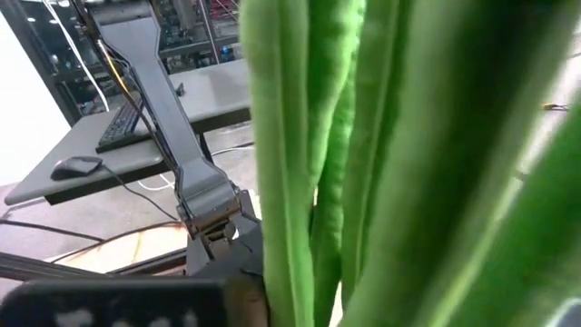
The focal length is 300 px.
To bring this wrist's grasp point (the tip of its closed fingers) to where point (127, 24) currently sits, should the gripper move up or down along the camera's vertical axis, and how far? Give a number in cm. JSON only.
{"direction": "up", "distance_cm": 18.6}

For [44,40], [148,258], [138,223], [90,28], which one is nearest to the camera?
[90,28]

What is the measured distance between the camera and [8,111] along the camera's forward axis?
251.4cm

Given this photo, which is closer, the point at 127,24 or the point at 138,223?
the point at 127,24

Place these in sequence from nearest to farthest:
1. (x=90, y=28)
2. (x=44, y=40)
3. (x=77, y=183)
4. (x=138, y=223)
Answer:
1. (x=90, y=28)
2. (x=138, y=223)
3. (x=77, y=183)
4. (x=44, y=40)

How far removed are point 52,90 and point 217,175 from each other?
3349 mm

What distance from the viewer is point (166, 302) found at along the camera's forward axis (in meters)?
0.035

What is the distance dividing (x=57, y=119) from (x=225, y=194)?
10.924ft

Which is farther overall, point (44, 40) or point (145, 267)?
point (44, 40)

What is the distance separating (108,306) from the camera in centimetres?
3.5

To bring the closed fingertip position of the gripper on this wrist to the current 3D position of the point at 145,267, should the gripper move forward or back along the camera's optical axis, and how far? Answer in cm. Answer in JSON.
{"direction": "forward", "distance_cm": 36.7}

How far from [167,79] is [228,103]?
404 mm

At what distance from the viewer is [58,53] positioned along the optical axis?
9.035 ft

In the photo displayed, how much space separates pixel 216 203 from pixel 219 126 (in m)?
0.400

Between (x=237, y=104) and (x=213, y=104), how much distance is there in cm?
7.8

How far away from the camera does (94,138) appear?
0.887 m

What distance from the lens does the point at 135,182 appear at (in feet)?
2.460

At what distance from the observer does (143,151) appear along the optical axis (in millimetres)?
777

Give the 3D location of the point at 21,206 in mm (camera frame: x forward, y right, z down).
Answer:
(686, -649, 102)

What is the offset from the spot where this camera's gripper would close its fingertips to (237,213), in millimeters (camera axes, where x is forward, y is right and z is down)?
(342, -101, 59)

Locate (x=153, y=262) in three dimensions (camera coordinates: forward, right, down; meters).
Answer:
(0.486, -0.237, 0.166)

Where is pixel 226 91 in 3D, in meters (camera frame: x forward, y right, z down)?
(0.882, -0.209, -0.217)

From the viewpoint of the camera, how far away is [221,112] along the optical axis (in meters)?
0.749

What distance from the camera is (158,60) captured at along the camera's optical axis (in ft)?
1.228

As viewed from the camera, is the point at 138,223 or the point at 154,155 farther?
the point at 154,155

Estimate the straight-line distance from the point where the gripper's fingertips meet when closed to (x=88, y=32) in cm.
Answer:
38.4

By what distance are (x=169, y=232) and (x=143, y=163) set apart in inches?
10.15
